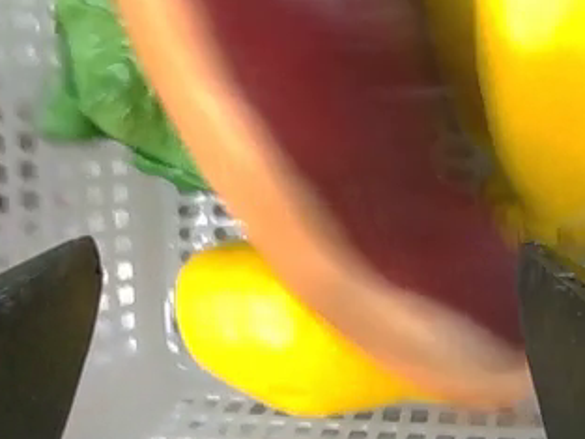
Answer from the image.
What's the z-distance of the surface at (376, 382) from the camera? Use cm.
around 23.4 cm
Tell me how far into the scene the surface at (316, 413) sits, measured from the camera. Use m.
around 0.247 m
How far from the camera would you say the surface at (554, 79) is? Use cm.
around 13.2 cm
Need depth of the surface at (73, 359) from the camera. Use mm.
around 142 mm
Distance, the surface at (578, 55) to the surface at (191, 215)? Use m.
around 0.206 m
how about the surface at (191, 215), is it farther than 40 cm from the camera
no
